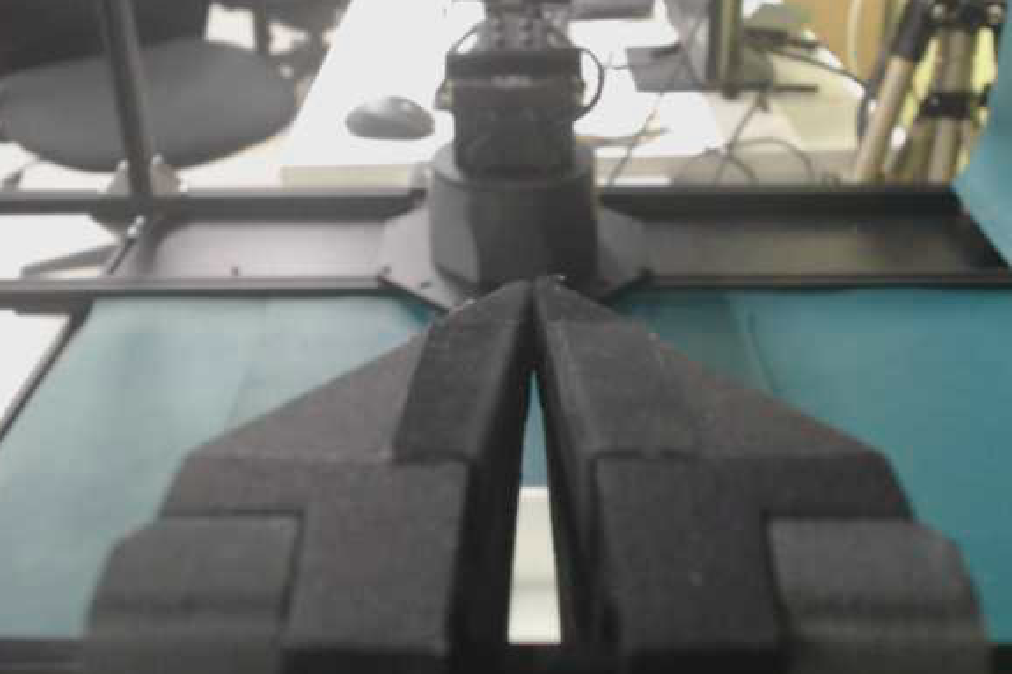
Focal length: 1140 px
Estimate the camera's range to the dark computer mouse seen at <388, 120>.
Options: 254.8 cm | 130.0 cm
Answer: 130.0 cm
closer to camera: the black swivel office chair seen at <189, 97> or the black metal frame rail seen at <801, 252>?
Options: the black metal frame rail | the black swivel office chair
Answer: the black metal frame rail
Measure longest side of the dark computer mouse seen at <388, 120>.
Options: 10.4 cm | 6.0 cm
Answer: 10.4 cm
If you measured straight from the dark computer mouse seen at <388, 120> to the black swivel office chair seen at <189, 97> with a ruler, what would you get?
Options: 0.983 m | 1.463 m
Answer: 0.983 m
